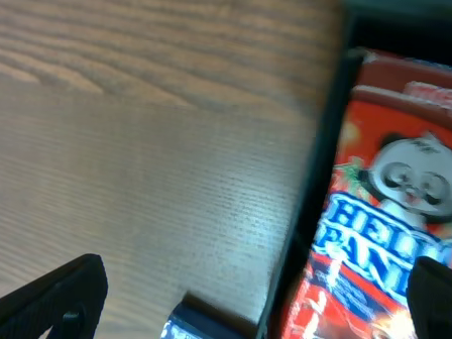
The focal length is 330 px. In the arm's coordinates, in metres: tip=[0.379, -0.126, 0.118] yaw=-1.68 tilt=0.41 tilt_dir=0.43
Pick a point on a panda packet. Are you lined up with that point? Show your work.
Panda packet: pixel (436, 120)
Spot straight below the gripper: (293, 189)
Error right in the image ~ 0.058 m
Error up in the image ~ 0.046 m
Image right, in the arm's axes = (cos(yaw), sin(yaw)) = (cos(-1.68), sin(-1.68)) = (-0.109, -0.994)
Image up, in the arm's axes = (-sin(yaw), cos(yaw)) = (0.994, -0.109)
Move = error right * image right + error up * image up = 0.058 * (-0.109, -0.994) + 0.046 * (0.994, -0.109) = (0.039, -0.063) m
New position = tip + move = (0.379, -0.126) + (0.039, -0.063) = (0.418, -0.189) m
Length of the move = sqrt(0.039**2 + (-0.063)**2) = 0.074 m
Lined up (within 0.02 m)? 0.074 >= 0.02, so no
